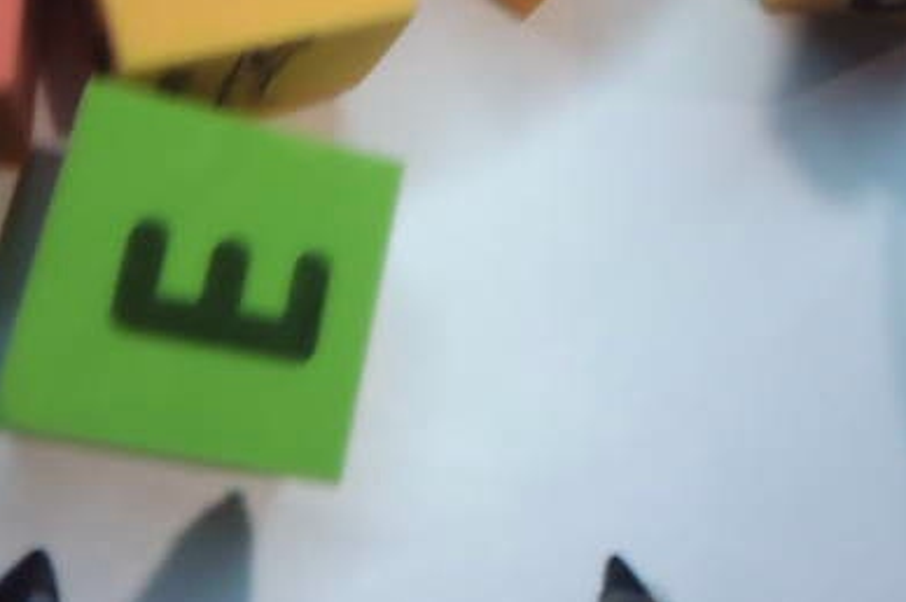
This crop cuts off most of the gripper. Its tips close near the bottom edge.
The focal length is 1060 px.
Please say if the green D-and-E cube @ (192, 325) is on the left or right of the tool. left
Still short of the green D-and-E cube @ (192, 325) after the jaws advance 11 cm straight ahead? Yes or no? no
